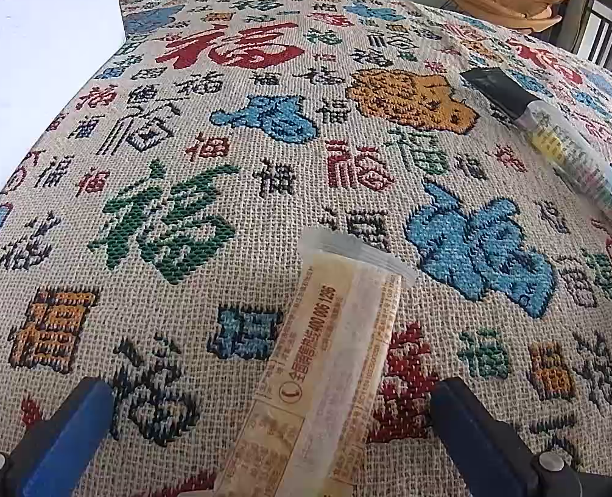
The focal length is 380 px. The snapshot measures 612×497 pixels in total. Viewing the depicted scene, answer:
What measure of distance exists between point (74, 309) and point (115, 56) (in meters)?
0.261

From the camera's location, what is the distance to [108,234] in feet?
0.471

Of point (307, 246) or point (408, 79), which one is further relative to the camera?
point (408, 79)

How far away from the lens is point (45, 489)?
0.054 metres

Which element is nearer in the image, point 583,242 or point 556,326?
point 556,326

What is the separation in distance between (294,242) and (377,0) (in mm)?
453

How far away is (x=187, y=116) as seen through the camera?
20.2cm

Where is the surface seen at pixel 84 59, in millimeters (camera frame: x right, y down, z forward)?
(-164, -150, 225)

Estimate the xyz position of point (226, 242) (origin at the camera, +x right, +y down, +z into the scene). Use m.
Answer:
(-0.031, -0.002, 0.144)

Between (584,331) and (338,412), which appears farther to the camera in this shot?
(584,331)

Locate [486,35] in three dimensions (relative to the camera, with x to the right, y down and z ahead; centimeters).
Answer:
(23.8, -27.7, 38.8)

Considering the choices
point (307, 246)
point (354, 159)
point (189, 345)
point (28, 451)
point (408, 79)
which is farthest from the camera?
point (408, 79)

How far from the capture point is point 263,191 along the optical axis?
0.164 metres

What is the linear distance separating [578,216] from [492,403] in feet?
0.446

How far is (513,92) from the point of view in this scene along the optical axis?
8.74 inches

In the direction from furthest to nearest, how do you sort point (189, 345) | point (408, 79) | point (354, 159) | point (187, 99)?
point (408, 79) → point (187, 99) → point (354, 159) → point (189, 345)

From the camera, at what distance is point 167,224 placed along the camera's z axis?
14.9cm

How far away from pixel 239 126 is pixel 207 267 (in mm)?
96

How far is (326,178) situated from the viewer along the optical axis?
0.570 ft

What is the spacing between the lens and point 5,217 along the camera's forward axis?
0.147m

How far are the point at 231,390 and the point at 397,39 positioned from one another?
0.346 m

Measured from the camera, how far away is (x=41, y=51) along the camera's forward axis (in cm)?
17.0

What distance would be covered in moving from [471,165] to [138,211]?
173 millimetres
